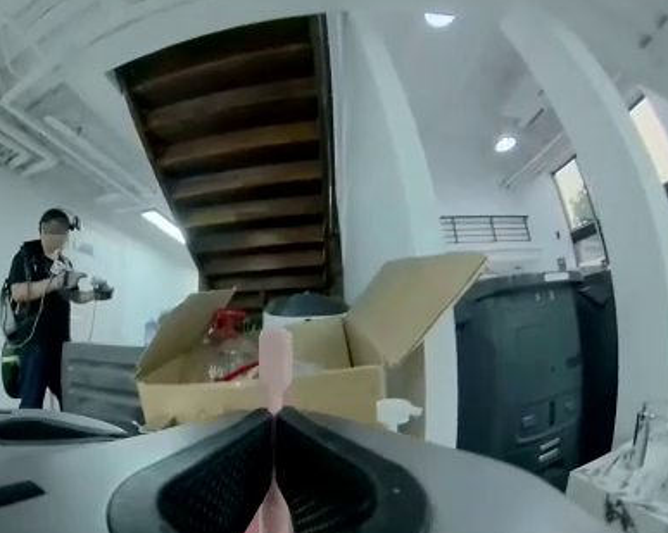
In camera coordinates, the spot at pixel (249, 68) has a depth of 128.6 cm.
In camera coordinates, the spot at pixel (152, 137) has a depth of 142.4 cm.
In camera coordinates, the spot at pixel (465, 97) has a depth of 446.6 cm.
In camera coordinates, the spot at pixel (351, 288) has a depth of 208.6 cm.
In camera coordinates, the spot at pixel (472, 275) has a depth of 44.5 cm.
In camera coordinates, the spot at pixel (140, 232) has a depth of 295.9 cm.
